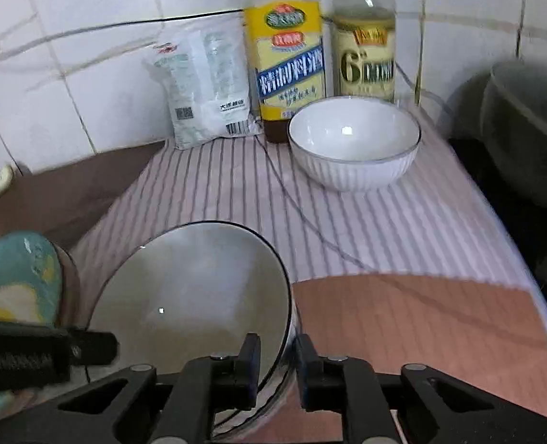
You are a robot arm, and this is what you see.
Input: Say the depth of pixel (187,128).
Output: Approximately 15.8 in.
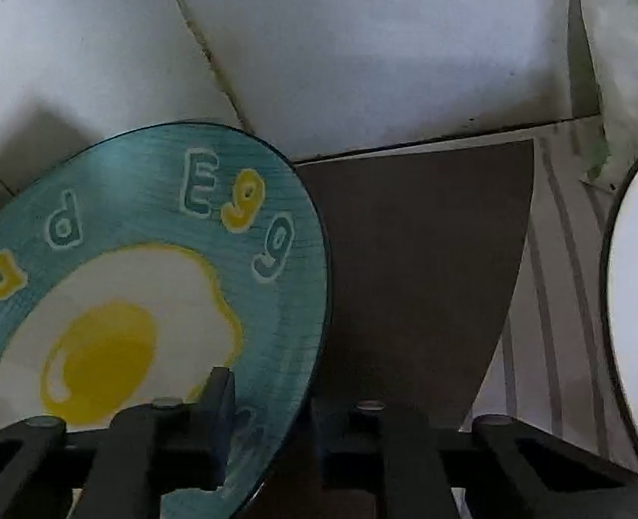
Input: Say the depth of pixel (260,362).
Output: Approximately 6.6 in.
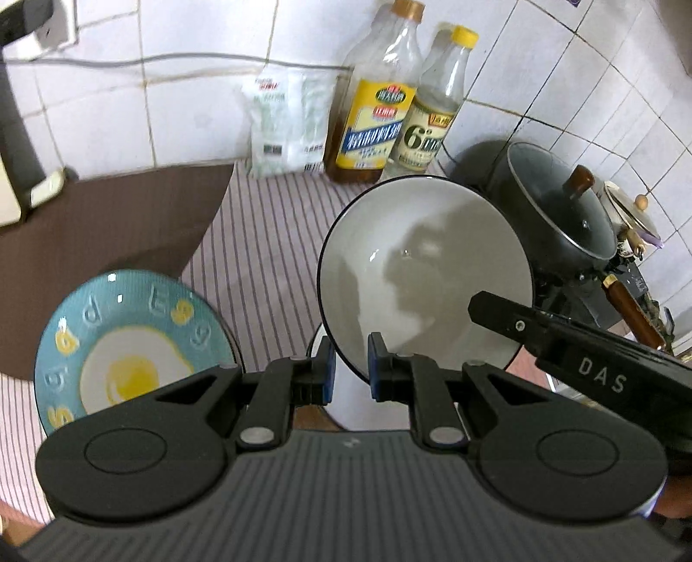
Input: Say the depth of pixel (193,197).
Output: Approximately 14.5 in.
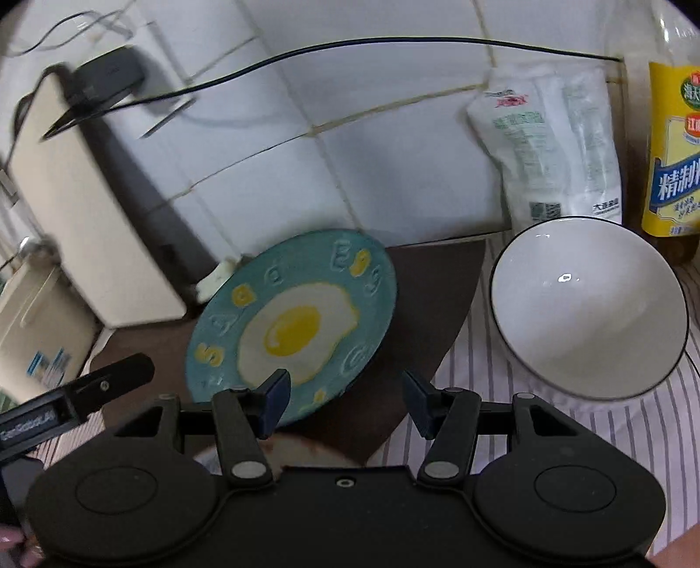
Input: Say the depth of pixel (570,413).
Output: Approximately 5.9 in.
